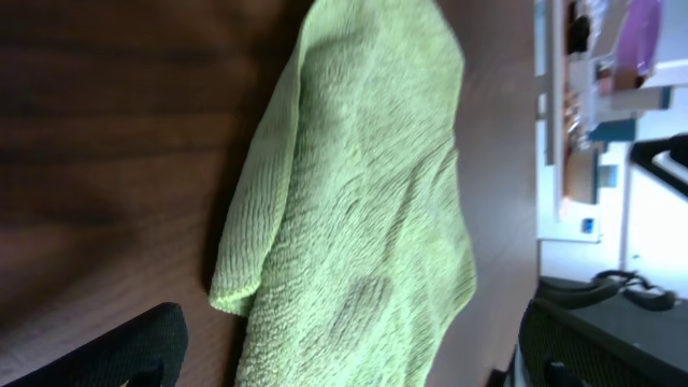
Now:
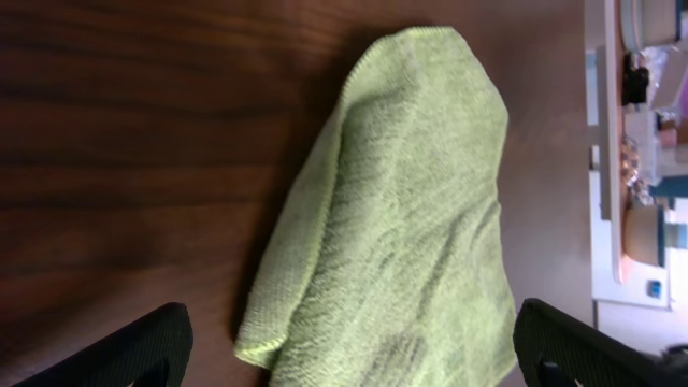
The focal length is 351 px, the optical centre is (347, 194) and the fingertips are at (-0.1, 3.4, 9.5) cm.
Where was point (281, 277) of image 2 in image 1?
[250, 225]
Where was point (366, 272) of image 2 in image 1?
[332, 218]
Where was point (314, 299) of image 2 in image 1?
[284, 245]
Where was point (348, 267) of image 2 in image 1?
[316, 212]
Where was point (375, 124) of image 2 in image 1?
[335, 68]
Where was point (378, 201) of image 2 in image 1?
[342, 148]
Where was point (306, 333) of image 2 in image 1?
[279, 278]
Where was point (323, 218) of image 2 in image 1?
[288, 165]
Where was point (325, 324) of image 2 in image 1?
[296, 268]
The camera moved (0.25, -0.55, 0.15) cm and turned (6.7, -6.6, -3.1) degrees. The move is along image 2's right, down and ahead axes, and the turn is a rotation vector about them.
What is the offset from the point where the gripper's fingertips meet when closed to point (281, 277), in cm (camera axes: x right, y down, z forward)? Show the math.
Same point in image 1: (250, 225)
Lens distortion: small
Corrected for the turn = (250, 225) rotated by (-6.7, 6.6, 3.1) degrees = (289, 261)
Shift in y = 261 - 277 = -16 px
Pixels from centre = 261 - 194 = 67 px
Depth = (focal length * move down - pixels from centre * move ahead) / shift = (351 * (-0.55) - 67 * 0.15) / (-16) = (-193.05 - 10.05) / (-16) = -203.1 / (-16) = 12.7 cm
Right of the camera = (x - centre x) * depth / focal length = (281 - 347) * 12.7 / 351 = -2.4 cm
Down from the camera = (y - centre y) * depth / focal length = (277 - 194) * 12.7 / 351 = 3.0 cm
Offset = (right, down, depth) - fingertips = (-2.4, 3.0, 12.7) - (-0.1, 3.4, 9.5) = (-2.3, -0.4, 3.2) cm
Is that point where the fingertips would close? no
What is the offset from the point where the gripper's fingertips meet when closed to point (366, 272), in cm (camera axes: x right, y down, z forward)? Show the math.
Same point in image 1: (332, 218)
Lens distortion: small
Corrected for the turn = (332, 218) rotated by (-6.7, 6.6, 3.1) degrees = (370, 260)
Shift in y = 260 - 272 = -12 px
Pixels from centre = 260 - 194 = 66 px
Depth = (focal length * move down - pixels from centre * move ahead) / shift = (351 * (-0.55) - 66 * 0.15) / (-12) = (-193.05 - 9.9) / (-12) = -202.95 / (-12) = 16.9 cm
Right of the camera = (x - centre x) * depth / focal length = (366 - 347) * 16.9 / 351 = 0.9 cm
Down from the camera = (y - centre y) * depth / focal length = (272 - 194) * 16.9 / 351 = 3.8 cm
Offset = (right, down, depth) - fingertips = (0.9, 3.8, 16.9) - (-0.1, 3.4, 9.5) = (1.0, 0.4, 7.4) cm
Is that point where the fingertips would close? no
